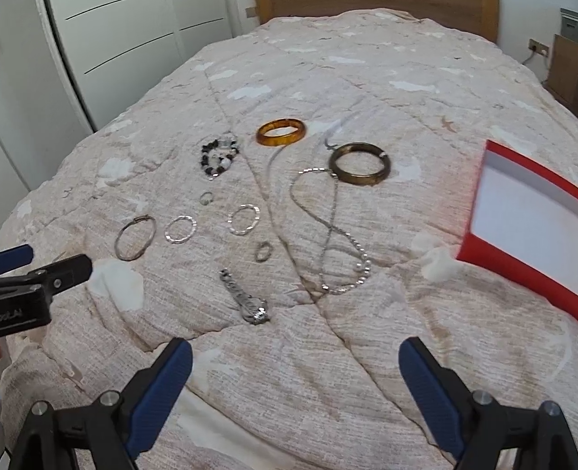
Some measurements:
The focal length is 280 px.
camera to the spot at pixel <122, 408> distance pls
5.8 centimetres, roughly.
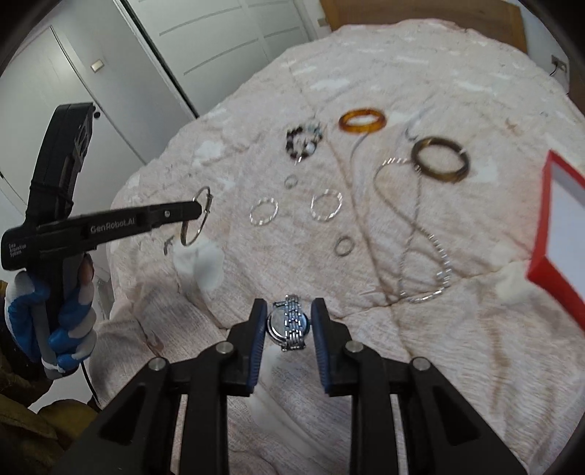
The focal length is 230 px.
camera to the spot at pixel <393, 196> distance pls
20.5 centimetres, roughly.
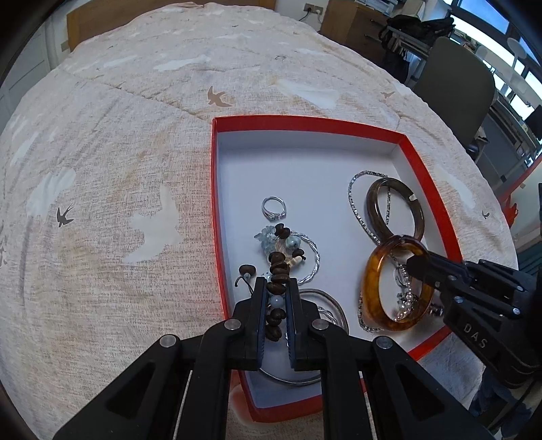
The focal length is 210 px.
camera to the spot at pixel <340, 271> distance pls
14.9 centimetres, roughly.
